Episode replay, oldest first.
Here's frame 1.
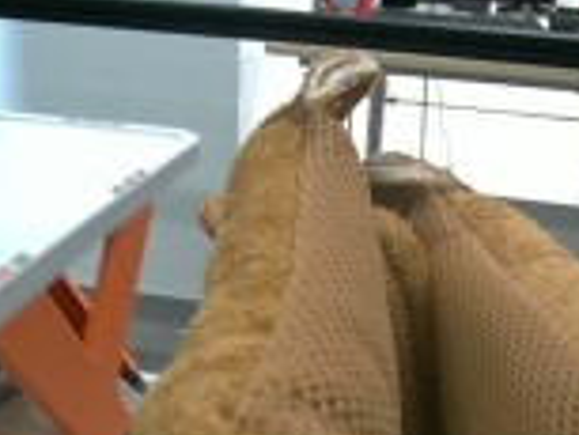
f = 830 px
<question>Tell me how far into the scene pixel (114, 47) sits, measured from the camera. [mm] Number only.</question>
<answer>1740</answer>
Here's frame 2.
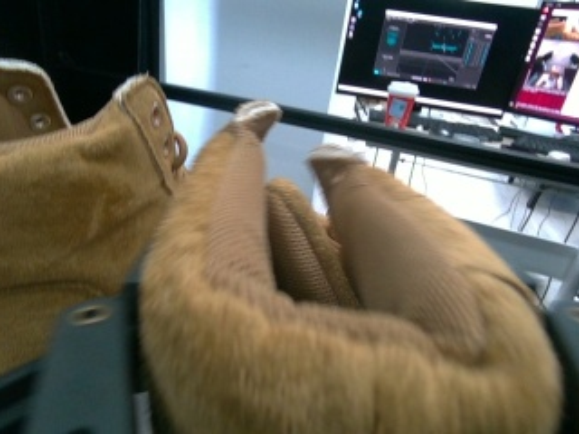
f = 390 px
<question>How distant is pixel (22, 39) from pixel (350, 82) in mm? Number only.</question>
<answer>1046</answer>
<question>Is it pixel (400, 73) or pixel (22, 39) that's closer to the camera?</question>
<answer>pixel (22, 39)</answer>
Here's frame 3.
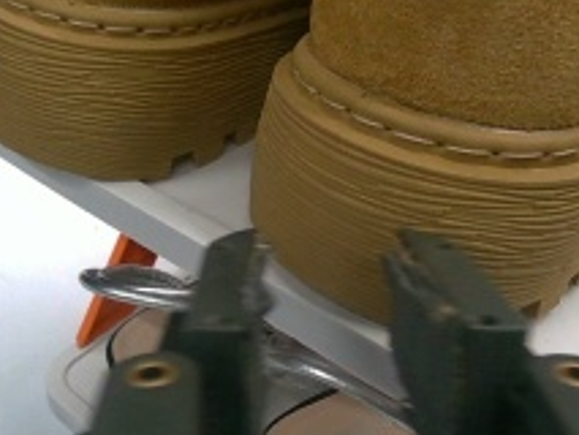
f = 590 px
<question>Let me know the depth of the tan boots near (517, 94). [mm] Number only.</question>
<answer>111</answer>
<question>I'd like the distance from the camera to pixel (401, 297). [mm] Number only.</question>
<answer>90</answer>
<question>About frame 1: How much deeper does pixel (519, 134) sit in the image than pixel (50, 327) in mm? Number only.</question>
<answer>1517</answer>
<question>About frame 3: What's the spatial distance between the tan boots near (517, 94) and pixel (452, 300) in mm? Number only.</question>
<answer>51</answer>
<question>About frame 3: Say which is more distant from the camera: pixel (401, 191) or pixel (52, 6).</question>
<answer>pixel (52, 6)</answer>
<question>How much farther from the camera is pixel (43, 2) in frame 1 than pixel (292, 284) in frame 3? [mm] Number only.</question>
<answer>1020</answer>
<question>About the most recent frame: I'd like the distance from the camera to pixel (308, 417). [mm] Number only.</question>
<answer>236</answer>
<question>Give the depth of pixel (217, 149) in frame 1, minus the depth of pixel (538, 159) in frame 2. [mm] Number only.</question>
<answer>943</answer>
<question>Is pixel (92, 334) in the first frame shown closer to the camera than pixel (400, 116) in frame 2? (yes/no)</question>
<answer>Yes.</answer>
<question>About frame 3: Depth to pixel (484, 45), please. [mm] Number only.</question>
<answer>108</answer>
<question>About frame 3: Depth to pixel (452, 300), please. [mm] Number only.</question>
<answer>79</answer>
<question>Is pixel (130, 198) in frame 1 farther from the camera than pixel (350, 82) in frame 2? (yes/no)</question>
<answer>No.</answer>
